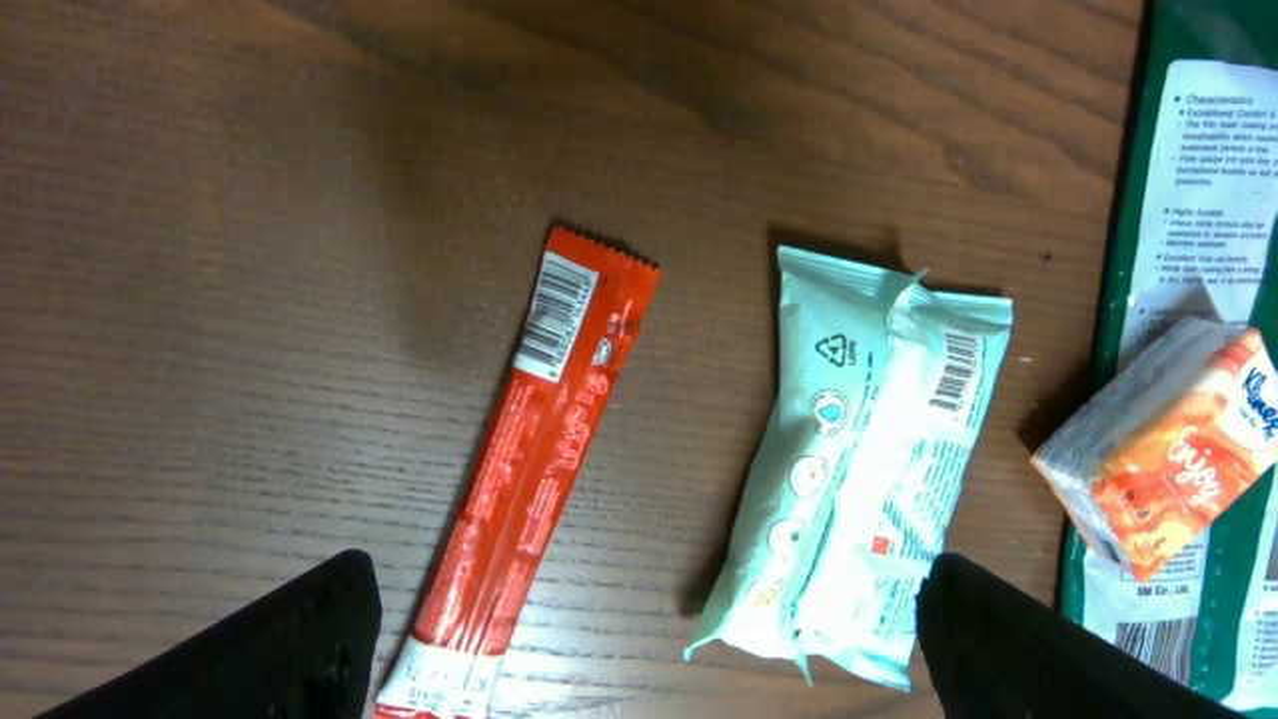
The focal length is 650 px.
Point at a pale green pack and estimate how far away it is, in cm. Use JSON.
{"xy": [893, 348], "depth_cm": 18.4}
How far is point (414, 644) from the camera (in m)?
0.19
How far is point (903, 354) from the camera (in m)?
0.19
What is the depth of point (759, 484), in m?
0.19
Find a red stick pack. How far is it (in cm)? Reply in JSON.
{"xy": [596, 282], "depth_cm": 18.1}
